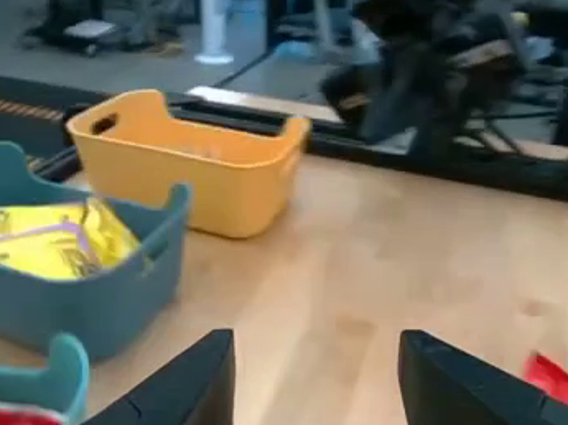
Operator: Tell me whether the yellow bin at x=147, y=150 sits left of the fingers. Write 1 for yes and 0 for no.
Robot: 1
Operator: How far back from the lens is the yellow bin at x=147, y=150? Roughly is fine.
Robot: ~45 cm
